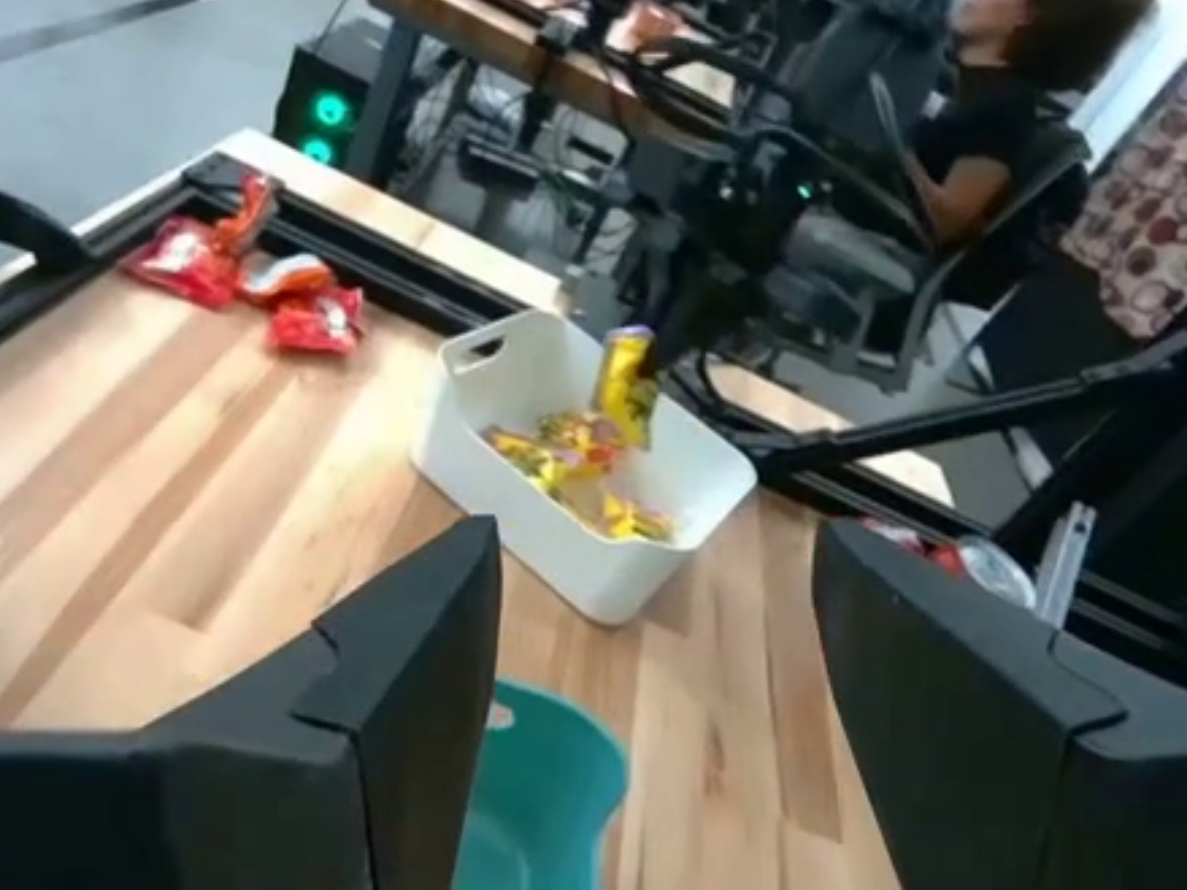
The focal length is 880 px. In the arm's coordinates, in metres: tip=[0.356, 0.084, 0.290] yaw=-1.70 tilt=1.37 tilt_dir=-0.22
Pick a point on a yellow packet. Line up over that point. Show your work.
Yellow packet: at (625, 390)
Spot straight below the gripper: below the picture
Error right in the picture ≈ 0.095 m
Error up in the picture ≈ 0.380 m
Picture right, in the arm's axes = (cos(yaw), sin(yaw)) = (cos(-1.70), sin(-1.70)) = (-0.129, -0.992)
Picture up, in the arm's axes = (-sin(yaw), cos(yaw)) = (0.992, -0.129)
Move = error right · picture right + error up · picture up = 0.095 · (-0.129, -0.992) + 0.380 · (0.992, -0.129) = (0.365, -0.143) m
Goal = tip + move = (0.356, 0.084) + (0.365, -0.143) = (0.721, -0.059) m
Distance to move = √(0.365² + (-0.143)²) = 0.392 m
Lined up already (within 0.02 m)? 0.392 ≥ 0.02, so no
